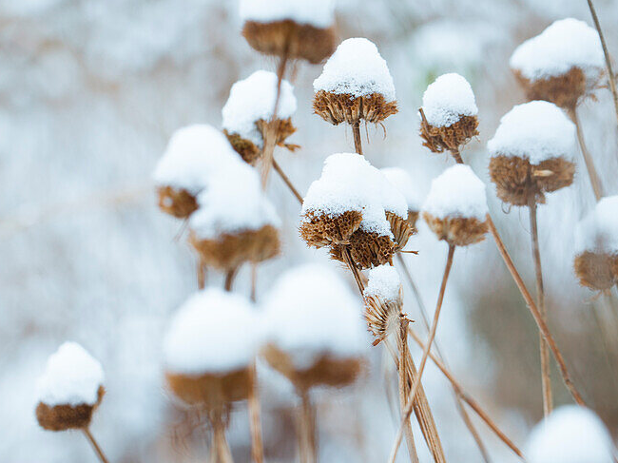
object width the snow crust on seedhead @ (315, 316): 0.028 metres
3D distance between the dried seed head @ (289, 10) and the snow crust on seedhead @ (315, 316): 0.102 metres
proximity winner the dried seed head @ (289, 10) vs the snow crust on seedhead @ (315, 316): The snow crust on seedhead
